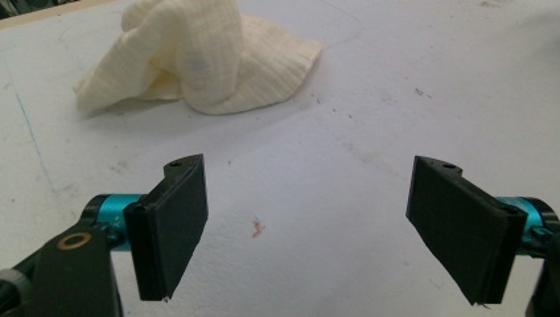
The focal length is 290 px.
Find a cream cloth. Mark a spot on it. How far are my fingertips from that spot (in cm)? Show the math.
Where the fingertips would meet: pixel (304, 177), depth ≈ 11.4 cm
Cream cloth: pixel (197, 53), depth ≈ 19.6 cm
Ahead = object depth − fingertip depth = 19.6 − 11.4 = 8.2 cm
Right of the fingertips ≈ -6.6 cm
Down from the fingertips ≈ -8.0 cm
Straight-line distance = √(ahead² + right² + down²) = √(8.2² + (-6.6)² + (-8.0)²) = 13.2 cm
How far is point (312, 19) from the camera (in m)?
0.338
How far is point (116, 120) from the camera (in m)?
0.228
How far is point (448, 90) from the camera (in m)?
0.259
